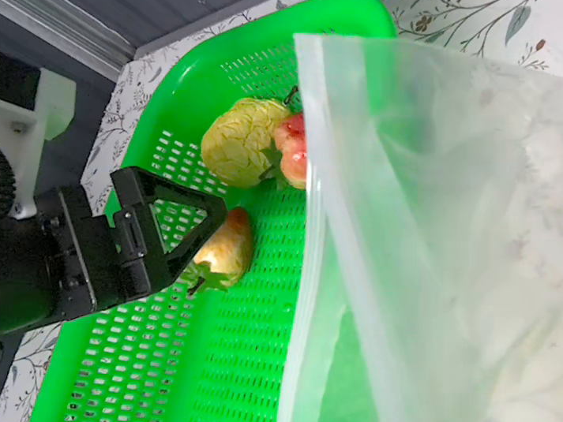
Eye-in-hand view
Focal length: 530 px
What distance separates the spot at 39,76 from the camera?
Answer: about 354 millimeters
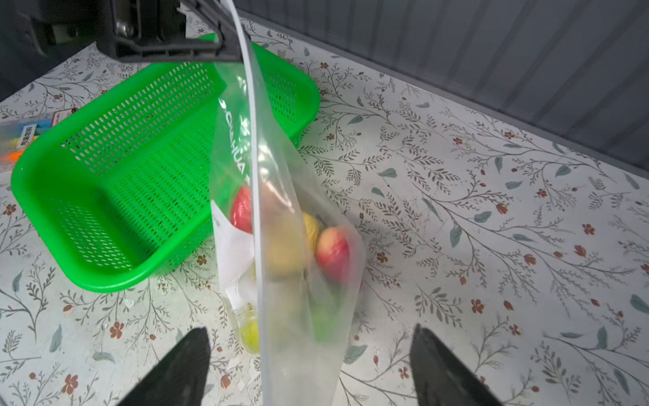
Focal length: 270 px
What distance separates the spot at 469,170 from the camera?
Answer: about 457 millimeters
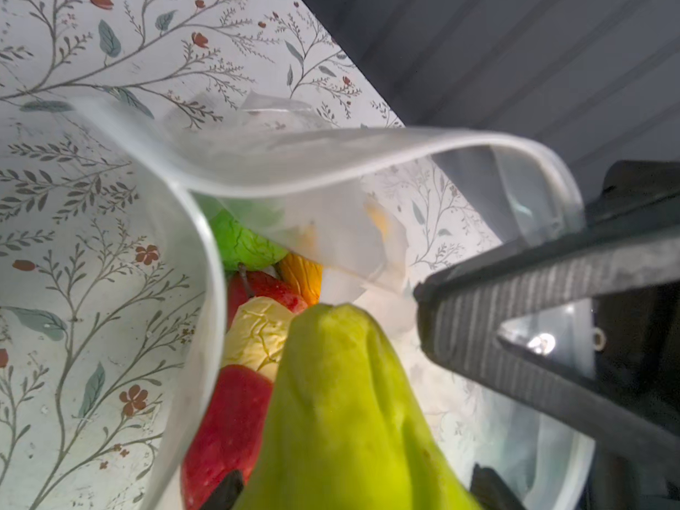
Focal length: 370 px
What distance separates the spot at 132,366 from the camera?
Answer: about 235 millimeters
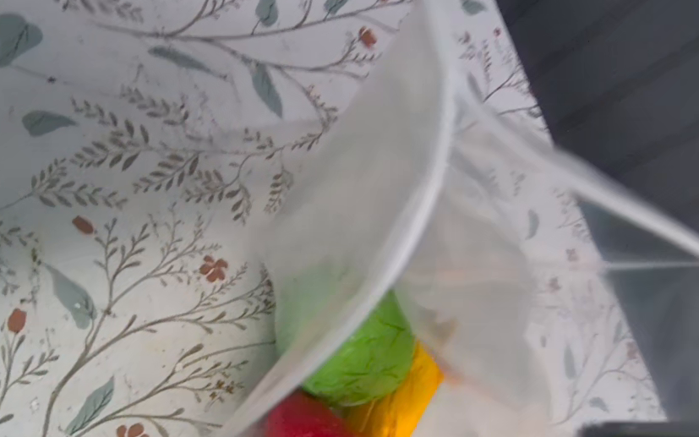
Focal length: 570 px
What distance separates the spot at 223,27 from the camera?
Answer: about 353 millimeters
